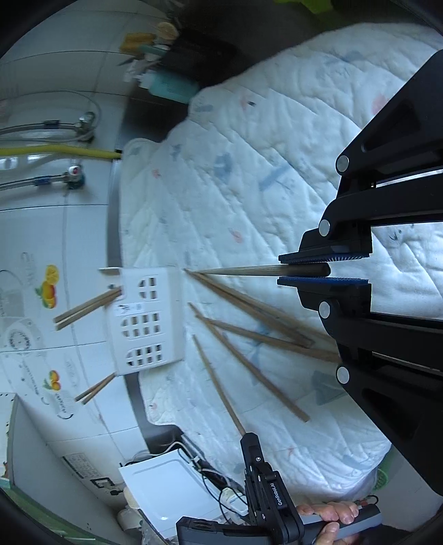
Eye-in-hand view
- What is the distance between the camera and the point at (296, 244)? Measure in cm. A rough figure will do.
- about 18 centimetres
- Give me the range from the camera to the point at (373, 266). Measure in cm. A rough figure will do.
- about 13 centimetres
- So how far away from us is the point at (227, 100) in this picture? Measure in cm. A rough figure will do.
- about 23 centimetres
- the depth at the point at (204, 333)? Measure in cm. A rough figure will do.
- about 32 centimetres
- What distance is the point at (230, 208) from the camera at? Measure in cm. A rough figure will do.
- about 25 centimetres
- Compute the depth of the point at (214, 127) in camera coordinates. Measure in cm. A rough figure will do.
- about 25 centimetres
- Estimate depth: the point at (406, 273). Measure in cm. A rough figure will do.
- about 11 centimetres
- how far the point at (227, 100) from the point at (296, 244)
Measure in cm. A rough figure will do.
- about 24 centimetres
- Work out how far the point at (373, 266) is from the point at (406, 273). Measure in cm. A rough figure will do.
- about 3 centimetres
